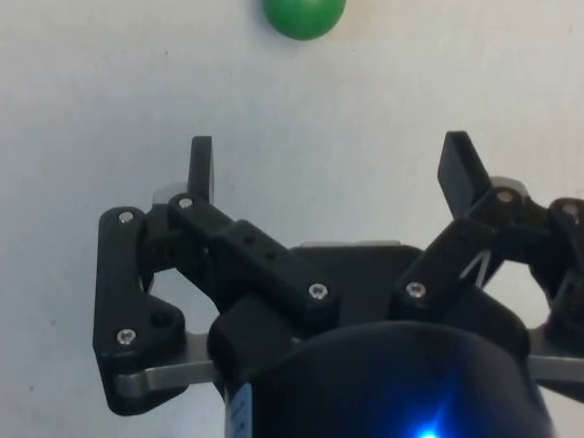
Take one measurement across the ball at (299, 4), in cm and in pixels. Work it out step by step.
Real span ≈ 4.2 cm
Edges: (262, 4), (345, 4)
Span in pixels = 345 - 262 = 83 px
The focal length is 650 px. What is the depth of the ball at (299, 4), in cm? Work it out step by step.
Distance = focal length × real span / span in pixels = 650 × 4.2 / 83 = 32.9 cm
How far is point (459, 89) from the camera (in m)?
0.386
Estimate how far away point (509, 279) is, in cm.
46.7
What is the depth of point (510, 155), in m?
0.409
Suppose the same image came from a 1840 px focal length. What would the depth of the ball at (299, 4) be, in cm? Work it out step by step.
Distance = focal length × real span / span in pixels = 1840 × 4.2 / 83 = 93.1 cm
